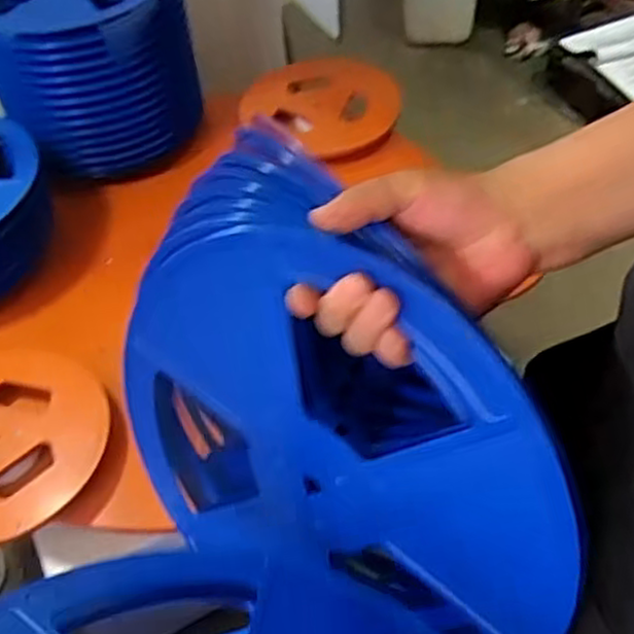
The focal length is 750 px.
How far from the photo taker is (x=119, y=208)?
4.188ft

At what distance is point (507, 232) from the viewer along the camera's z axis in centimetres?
38.9

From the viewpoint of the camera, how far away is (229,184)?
17.74 inches

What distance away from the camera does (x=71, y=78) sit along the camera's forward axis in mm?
1133

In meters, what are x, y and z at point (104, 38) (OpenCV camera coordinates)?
(-0.309, -0.402, 1.110)

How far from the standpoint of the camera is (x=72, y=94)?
114.8cm

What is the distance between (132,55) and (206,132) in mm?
200

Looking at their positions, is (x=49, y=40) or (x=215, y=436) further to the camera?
(x=49, y=40)

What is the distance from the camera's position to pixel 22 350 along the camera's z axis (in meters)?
0.99

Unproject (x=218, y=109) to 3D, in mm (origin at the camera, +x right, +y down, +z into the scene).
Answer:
(-170, -355, 1314)

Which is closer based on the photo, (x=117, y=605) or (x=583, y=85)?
(x=117, y=605)

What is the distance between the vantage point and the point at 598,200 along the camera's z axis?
38.6cm

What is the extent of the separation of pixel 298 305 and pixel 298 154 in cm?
10.7

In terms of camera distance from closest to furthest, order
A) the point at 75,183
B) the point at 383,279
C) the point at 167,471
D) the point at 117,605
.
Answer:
the point at 383,279 → the point at 117,605 → the point at 167,471 → the point at 75,183

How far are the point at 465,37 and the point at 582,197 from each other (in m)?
2.32

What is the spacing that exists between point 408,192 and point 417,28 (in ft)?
7.34

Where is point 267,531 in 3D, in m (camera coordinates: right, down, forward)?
(-0.035, 0.149, 0.510)

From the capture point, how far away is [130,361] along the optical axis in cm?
52.1

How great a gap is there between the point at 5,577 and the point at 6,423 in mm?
530

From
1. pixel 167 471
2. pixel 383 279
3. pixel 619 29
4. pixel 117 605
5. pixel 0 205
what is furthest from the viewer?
pixel 619 29

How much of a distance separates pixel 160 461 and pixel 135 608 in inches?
5.13

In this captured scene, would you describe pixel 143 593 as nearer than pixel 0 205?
Yes

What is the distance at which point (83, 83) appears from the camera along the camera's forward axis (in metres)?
1.14
